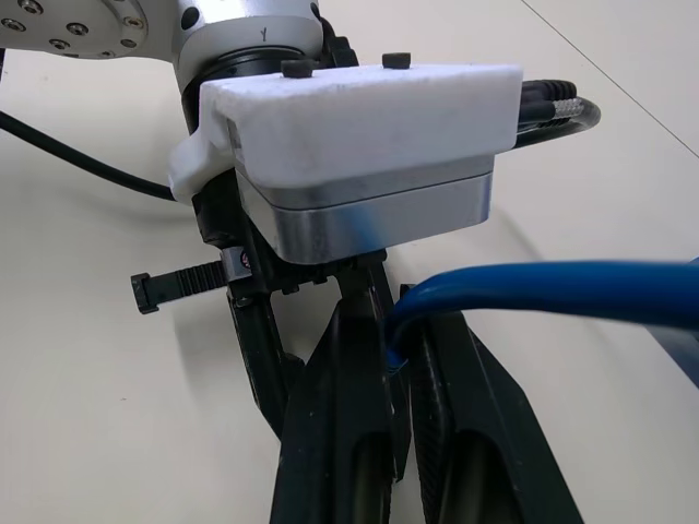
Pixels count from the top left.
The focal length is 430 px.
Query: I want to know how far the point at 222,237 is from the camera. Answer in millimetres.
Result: Roughly 126mm from the viewpoint.
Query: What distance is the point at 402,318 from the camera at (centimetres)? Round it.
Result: About 7cm from the camera.
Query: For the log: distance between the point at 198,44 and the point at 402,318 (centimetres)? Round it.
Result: About 10cm apart.
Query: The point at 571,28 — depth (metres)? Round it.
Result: Its depth is about 0.35m.
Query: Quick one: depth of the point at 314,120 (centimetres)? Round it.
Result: Its depth is about 6cm.
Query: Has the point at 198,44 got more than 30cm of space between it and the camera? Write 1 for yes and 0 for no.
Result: 0
